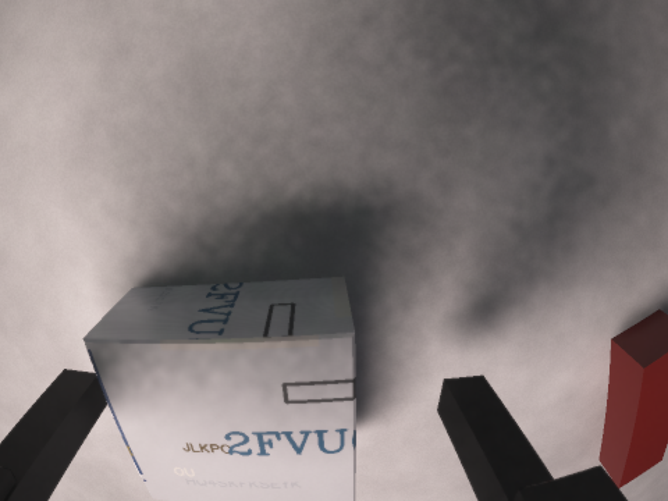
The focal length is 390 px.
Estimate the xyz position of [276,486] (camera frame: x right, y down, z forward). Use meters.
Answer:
(-0.017, 0.075, 0.108)

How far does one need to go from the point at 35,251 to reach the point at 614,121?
218 millimetres

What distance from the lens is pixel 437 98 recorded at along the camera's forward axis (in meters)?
0.109

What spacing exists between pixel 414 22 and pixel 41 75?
0.123 meters

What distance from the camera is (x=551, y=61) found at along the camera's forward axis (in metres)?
0.106

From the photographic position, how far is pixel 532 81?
0.108 m

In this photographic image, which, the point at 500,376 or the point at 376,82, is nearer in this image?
the point at 376,82

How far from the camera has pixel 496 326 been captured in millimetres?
135

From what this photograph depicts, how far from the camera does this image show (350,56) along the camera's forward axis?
104 mm

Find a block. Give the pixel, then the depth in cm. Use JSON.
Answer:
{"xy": [643, 394], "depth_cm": 12.4}

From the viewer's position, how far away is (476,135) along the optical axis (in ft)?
0.371

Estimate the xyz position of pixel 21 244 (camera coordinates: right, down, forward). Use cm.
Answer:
(-11.8, -0.2, 11.5)

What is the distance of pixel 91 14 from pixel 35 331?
125 millimetres

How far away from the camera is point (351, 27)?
101 mm

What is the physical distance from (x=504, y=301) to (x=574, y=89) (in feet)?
0.257

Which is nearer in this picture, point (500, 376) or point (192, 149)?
point (192, 149)

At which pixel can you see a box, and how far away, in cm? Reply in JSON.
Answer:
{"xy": [234, 388], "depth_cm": 9.5}

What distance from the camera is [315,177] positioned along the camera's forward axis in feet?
0.377
